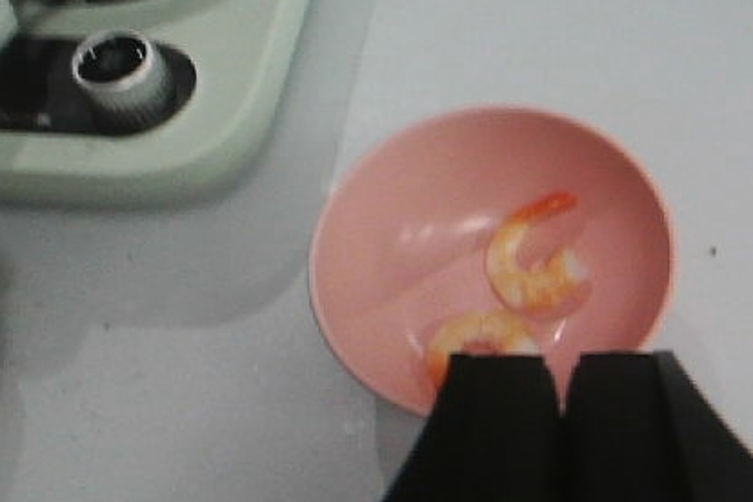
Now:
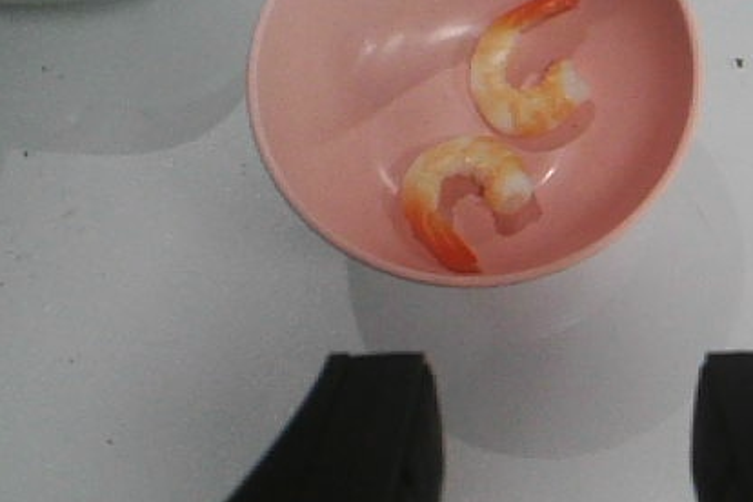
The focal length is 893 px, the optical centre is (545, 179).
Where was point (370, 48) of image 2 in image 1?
[405, 238]
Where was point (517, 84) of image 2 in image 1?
[526, 267]
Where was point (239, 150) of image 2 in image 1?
[288, 325]
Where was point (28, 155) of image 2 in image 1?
[109, 329]
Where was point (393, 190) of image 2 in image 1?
[420, 353]
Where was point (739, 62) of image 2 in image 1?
[713, 251]
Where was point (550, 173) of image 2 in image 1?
[554, 340]
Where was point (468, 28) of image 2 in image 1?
[486, 222]
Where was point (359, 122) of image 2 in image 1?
[393, 299]
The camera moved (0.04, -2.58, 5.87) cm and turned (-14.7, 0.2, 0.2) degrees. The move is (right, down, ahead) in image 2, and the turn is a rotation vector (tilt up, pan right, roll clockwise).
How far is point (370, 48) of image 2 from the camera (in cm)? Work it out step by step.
Same point in image 1: (405, 238)
Lens distortion: small
Without the rotation = (405, 238) rotated by (14.7, -0.2, -0.2) degrees = (399, 7)
Shift in y = 7 - 48 = -41 px
Pixels from centre = 7 - 179 = -172 px
Depth = (focal length * move down - pixels from centre * move ahead) / shift = (893 * (-2.58) - (-172) * 5.87) / (-41) = (-2303.94 - (-1009.64)) / (-41) = -1294.3 / (-41) = 31.6 cm
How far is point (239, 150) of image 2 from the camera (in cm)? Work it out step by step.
Same point in image 1: (288, 325)
Lens distortion: small
Without the rotation = (288, 325) rotated by (14.7, -0.2, -0.2) degrees = (287, 95)
Shift in y = 95 - 150 = -55 px
Pixels from centre = 95 - 179 = -84 px
Depth = (focal length * move down - pixels from centre * move ahead) / shift = (893 * (-2.58) - (-84) * 5.87) / (-55) = (-2303.94 - (-493.08)) / (-55) = -1810.86 / (-55) = 32.9 cm
